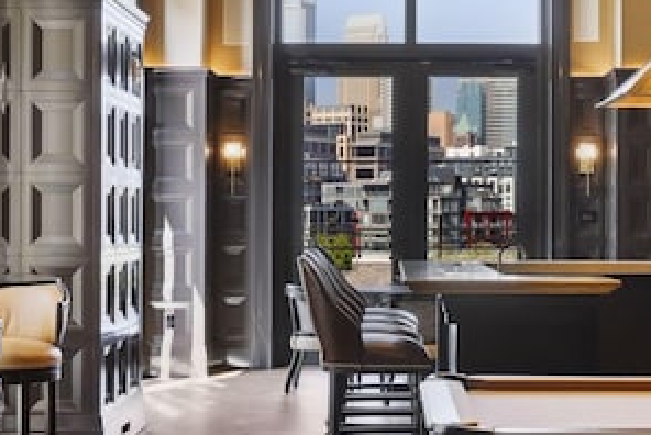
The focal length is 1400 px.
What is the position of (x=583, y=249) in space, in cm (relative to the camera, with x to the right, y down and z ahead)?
(228, 28, 1226)

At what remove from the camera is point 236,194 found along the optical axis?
494 inches

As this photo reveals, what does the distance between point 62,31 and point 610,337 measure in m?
3.69

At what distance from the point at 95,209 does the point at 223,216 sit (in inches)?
185

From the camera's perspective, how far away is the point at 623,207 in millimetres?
11901

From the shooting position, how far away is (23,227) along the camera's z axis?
25.8ft

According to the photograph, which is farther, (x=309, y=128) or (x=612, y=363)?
(x=309, y=128)

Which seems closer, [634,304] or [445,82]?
[634,304]

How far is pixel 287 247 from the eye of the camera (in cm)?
1286

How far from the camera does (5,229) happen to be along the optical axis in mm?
7875

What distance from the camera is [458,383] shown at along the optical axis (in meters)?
4.07

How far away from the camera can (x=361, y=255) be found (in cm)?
1296

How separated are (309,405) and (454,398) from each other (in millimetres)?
6332

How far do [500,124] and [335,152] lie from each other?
153 cm

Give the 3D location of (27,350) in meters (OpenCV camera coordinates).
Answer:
(-1.36, 0.61, 6.47)

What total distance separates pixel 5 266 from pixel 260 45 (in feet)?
17.0

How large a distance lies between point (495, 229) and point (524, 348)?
654 cm

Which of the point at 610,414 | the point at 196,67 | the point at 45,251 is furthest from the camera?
the point at 196,67

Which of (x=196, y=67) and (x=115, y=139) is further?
(x=196, y=67)

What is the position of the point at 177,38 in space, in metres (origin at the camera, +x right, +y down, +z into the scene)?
(-1.26, -1.52, 12.01)

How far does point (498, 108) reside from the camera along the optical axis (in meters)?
12.8

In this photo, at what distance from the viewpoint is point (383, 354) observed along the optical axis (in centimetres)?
629

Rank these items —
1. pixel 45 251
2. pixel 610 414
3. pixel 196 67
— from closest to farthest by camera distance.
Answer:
pixel 610 414
pixel 45 251
pixel 196 67
